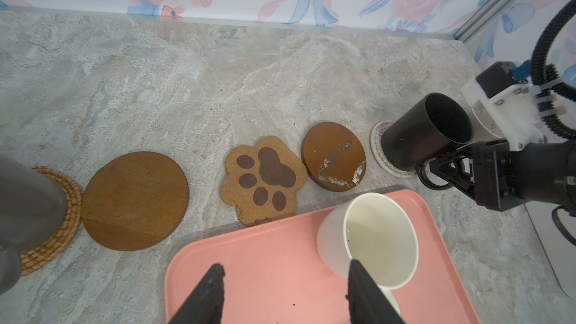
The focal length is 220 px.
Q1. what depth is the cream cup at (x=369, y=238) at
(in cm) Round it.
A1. 27 cm

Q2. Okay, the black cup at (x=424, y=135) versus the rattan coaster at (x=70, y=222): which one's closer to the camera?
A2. the rattan coaster

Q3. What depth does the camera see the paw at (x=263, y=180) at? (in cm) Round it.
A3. 30 cm

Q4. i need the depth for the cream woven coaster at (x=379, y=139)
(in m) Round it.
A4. 0.38 m

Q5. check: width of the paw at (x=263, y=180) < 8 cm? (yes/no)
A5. no

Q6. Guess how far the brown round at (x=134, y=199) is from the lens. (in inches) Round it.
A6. 10 in

